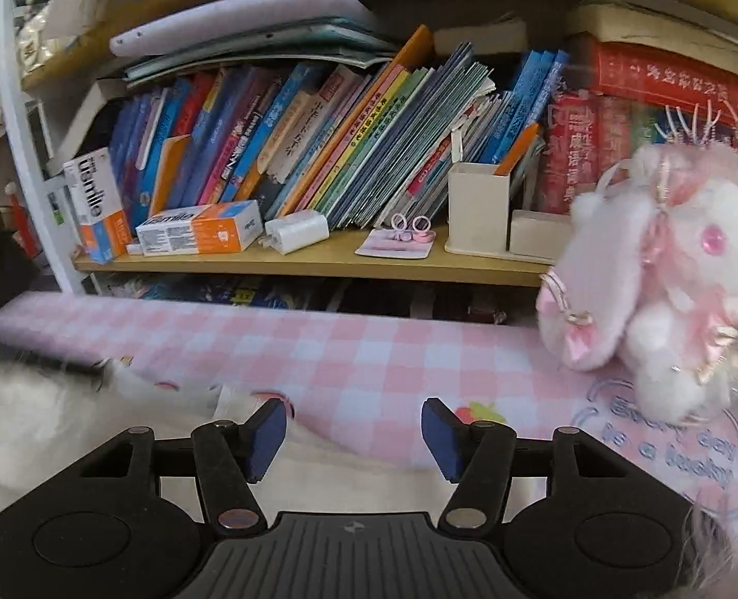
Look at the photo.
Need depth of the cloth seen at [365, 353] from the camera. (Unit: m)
It's about 0.295 metres away.
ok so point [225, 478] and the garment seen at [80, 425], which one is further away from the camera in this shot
I'd go with the garment seen at [80, 425].
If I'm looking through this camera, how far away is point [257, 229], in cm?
Roughly 41.0 centimetres.
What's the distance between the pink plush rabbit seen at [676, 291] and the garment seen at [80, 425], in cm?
Best guess: 43.7 centimetres.
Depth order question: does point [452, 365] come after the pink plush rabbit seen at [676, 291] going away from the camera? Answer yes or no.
Yes
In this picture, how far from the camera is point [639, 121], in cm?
Roughly 25.9 centimetres.
